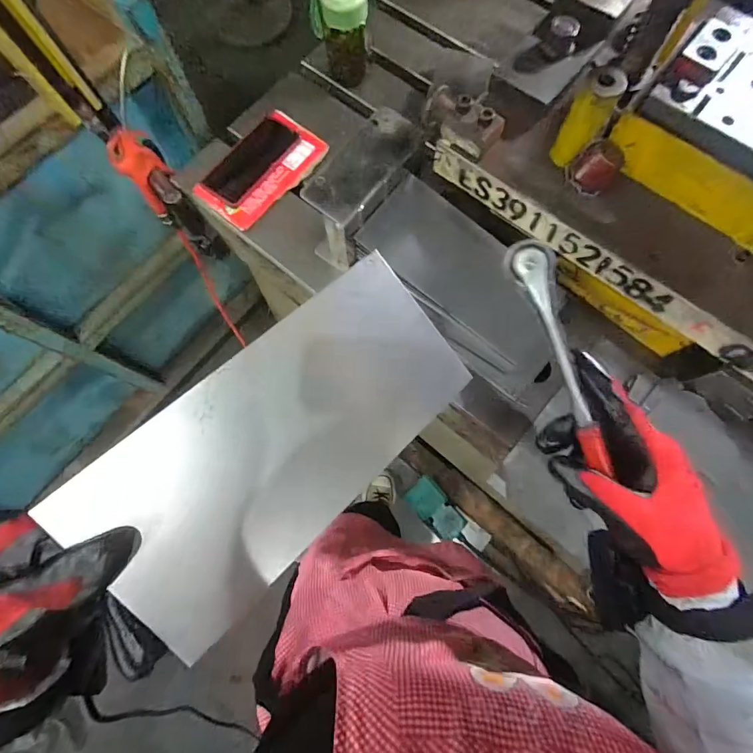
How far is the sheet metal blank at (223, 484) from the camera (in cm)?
26.5
